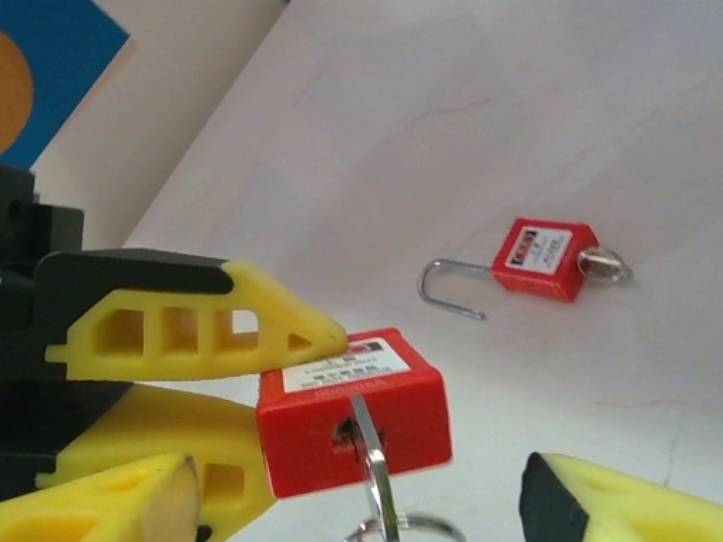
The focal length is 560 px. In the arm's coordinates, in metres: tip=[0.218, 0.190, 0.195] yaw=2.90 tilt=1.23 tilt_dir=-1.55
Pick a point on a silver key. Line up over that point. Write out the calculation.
Silver key: at (373, 473)
Spot straight below the gripper: (387, 495)
Gap right in the image ≈ -0.002 m
Gap up in the image ≈ 0.005 m
Image right, in the arm's axes = (cos(yaw), sin(yaw)) = (cos(2.90), sin(2.90)) = (-0.971, 0.239)
Image up, in the arm's axes = (-sin(yaw), cos(yaw)) = (-0.239, -0.971)
Move = gap right · image right + gap up · image up = -0.002 · (-0.971, 0.239) + 0.005 · (-0.239, -0.971) = (0.001, -0.005) m
Target = tip + move = (0.218, 0.190) + (0.001, -0.005) = (0.219, 0.185) m
Length of the move = √(0.001² + (-0.005)²) = 0.005 m
Lined up before the move (within 0.02 m)? 0.005 < 0.02, so yes
